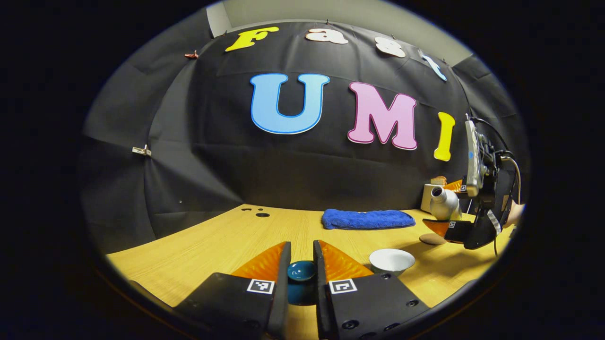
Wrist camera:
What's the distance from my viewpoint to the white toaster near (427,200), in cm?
About 55.0 centimetres.

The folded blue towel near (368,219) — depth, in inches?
About 17.6 inches.

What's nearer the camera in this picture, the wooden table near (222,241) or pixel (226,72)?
The wooden table near (222,241).

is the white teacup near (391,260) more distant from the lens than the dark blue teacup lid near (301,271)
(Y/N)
Y.

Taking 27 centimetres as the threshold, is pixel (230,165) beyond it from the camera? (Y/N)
Y.

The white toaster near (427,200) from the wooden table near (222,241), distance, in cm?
About 85.8 centimetres.

